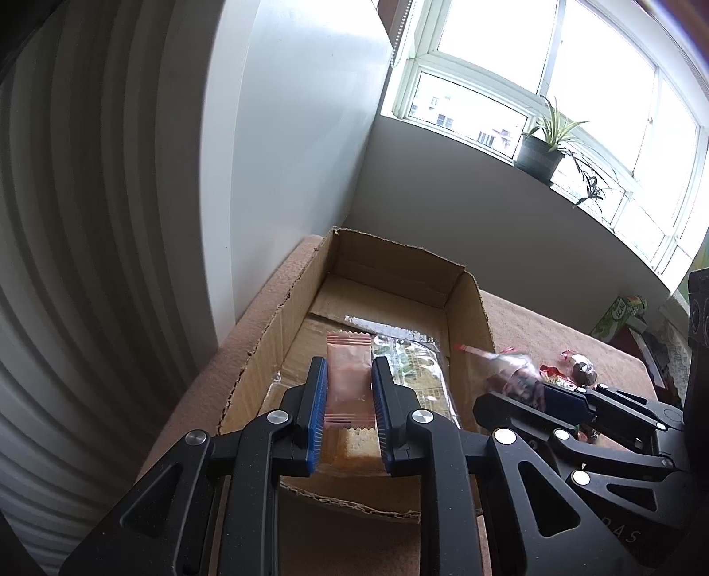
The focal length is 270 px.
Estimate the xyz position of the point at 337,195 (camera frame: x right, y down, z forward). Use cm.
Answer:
(-2.4, -20.5, 54.3)

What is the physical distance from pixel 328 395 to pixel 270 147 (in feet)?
0.650

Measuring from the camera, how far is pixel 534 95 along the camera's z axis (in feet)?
2.918

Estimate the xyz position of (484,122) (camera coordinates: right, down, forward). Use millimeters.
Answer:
(723, -920, 1113)

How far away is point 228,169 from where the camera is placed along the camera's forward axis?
0.148 m

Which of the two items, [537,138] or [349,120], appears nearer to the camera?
[349,120]

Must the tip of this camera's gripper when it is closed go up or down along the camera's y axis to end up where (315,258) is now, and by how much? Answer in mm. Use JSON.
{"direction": "up", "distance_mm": 67}

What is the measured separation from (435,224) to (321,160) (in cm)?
49.2

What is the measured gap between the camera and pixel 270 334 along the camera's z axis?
170mm

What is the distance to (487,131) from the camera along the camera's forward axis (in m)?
1.141

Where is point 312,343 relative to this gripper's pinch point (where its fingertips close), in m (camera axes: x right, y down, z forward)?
(-0.033, 0.009, 0.109)

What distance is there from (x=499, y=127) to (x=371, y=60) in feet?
3.830

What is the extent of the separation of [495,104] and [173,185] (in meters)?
1.579

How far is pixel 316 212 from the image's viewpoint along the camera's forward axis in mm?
428

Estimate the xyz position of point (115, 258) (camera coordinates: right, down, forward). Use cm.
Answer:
(-22.1, -3.3, 18.6)

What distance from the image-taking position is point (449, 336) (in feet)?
0.934

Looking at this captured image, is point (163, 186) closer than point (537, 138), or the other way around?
point (163, 186)

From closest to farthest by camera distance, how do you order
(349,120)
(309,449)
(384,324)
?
(309,449) < (384,324) < (349,120)

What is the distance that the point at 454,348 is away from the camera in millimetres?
262

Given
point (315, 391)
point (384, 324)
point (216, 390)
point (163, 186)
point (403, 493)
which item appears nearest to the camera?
point (315, 391)

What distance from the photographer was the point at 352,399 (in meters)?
0.107

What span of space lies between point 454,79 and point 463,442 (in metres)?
1.555

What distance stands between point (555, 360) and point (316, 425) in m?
0.381

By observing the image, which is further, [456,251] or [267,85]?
[456,251]

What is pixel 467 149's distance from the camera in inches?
24.01

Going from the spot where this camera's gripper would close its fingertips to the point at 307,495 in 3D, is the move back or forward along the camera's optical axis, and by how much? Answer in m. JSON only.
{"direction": "back", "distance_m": 0.034}

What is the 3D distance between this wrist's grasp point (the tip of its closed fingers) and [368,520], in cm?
11.4
